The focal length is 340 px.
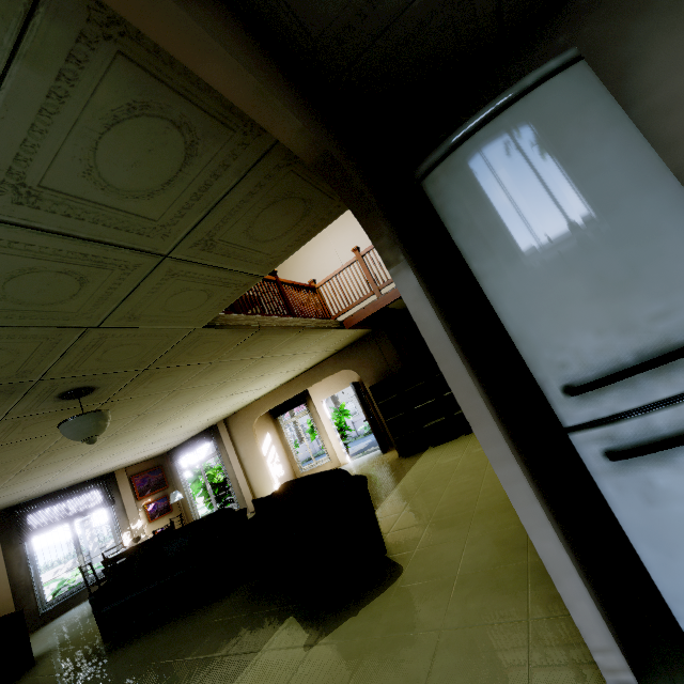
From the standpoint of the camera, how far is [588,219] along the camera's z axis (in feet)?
4.17

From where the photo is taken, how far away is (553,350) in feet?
4.45

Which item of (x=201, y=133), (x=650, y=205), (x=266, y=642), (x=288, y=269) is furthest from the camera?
(x=288, y=269)

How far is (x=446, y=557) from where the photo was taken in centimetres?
271

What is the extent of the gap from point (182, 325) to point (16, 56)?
8.08 feet

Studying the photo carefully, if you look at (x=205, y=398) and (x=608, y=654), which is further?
(x=205, y=398)

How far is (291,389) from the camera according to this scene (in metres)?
9.11

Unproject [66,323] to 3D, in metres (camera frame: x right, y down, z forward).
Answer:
(-2.04, -0.14, 2.53)

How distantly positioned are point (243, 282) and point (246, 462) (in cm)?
814

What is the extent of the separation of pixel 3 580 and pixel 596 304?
1187 centimetres

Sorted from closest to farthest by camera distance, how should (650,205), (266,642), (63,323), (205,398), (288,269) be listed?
(650,205) < (63,323) < (266,642) < (205,398) < (288,269)

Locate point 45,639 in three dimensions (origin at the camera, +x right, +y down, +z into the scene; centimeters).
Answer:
(-555, 557, 640)

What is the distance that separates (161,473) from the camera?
11.4 meters

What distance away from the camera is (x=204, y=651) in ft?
10.0

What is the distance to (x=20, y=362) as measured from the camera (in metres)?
2.74

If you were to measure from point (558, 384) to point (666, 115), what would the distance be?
1506mm

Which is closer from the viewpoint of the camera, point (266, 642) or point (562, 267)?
point (562, 267)

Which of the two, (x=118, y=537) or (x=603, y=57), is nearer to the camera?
(x=603, y=57)

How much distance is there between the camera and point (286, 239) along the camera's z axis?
2797 millimetres

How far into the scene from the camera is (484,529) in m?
2.86

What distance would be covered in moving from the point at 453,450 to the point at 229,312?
4.39m

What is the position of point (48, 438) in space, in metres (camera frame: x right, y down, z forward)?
(-4.11, 1.36, 4.79)

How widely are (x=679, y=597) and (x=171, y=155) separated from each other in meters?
2.76
